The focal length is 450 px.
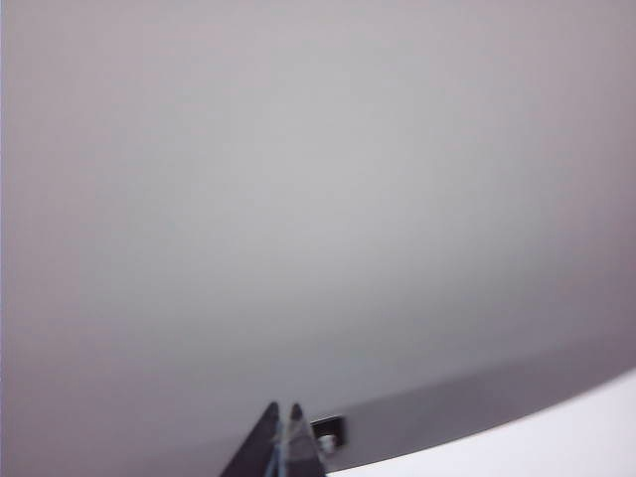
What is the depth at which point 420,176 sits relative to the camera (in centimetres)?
83.7

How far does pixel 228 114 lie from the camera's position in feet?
2.38

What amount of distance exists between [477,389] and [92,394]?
82.1 cm

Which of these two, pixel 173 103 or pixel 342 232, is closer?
pixel 173 103

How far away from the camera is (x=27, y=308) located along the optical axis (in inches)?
29.60

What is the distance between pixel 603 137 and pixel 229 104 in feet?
2.36

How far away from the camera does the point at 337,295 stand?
0.89 meters

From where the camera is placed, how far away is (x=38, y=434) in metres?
0.84

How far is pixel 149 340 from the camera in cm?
82.5

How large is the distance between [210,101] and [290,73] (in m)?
0.14

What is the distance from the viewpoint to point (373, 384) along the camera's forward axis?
39.21 inches

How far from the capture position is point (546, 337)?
1.05 metres

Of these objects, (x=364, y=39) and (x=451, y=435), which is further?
(x=451, y=435)

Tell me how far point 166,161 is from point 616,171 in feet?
2.85

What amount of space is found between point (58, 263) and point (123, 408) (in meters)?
0.31

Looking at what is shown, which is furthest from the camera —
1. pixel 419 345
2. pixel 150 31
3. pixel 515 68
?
pixel 419 345

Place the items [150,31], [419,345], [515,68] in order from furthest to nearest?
[419,345]
[515,68]
[150,31]

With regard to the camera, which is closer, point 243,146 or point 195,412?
point 243,146

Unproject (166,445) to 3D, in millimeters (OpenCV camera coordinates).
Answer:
(-321, 414, 911)

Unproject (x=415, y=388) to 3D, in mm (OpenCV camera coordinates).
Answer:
(203, 338, 1029)

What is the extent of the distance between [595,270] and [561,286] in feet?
0.27

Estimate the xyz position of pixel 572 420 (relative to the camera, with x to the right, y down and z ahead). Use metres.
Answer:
(0.310, 0.228, 0.570)

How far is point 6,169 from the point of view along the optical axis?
0.68m
